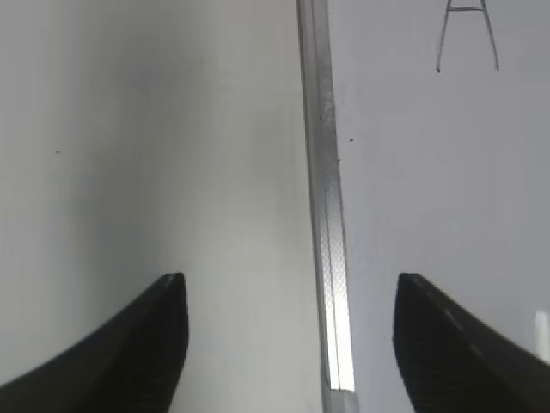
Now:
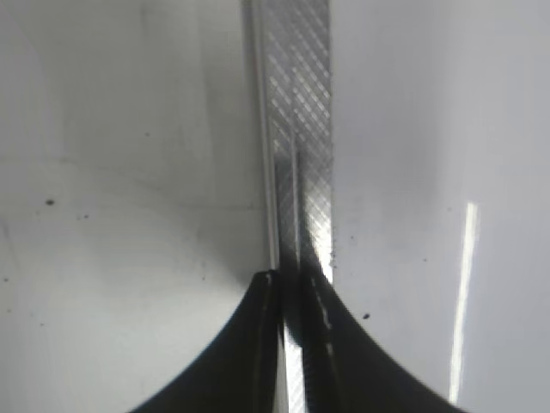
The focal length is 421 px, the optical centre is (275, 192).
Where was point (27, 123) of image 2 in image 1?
[219, 59]
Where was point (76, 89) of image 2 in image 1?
[237, 48]
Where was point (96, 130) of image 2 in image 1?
[242, 62]
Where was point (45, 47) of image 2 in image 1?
[229, 34]
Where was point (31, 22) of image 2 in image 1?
[226, 26]
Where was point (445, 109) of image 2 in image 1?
[374, 55]
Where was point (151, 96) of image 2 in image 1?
[262, 51]
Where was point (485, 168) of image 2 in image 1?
[396, 80]
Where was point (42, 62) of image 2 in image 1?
[227, 39]
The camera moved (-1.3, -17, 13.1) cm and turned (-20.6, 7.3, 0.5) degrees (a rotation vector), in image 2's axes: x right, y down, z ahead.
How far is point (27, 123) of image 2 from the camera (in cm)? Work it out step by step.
Same point in image 1: (219, 59)
Lens distortion: small
Corrected for the turn = (219, 59) rotated by (20.6, -7.3, -0.5) degrees = (142, -145)
Parallax in y = -145 - 123 = -268 px
Pixels from centre = -145 - 192 = -337 px
Depth = (focal length * move down - pixels from centre * move ahead) / parallax = (421 * (-17) - (-337) * 13.1) / (-268) = (-7157 - (-4414.7)) / (-268) = -2742.3 / (-268) = 10.2 cm
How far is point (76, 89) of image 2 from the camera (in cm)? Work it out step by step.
Same point in image 1: (237, 48)
Lens distortion: small
Corrected for the turn = (237, 48) rotated by (20.6, -7.3, -0.5) degrees = (164, -161)
Parallax in y = -161 - 89 = -250 px
Pixels from centre = -161 - 192 = -353 px
Depth = (focal length * move down - pixels from centre * move ahead) / parallax = (421 * (-17) - (-353) * 13.1) / (-250) = (-7157 - (-4624.3)) / (-250) = -2532.7 / (-250) = 10.1 cm
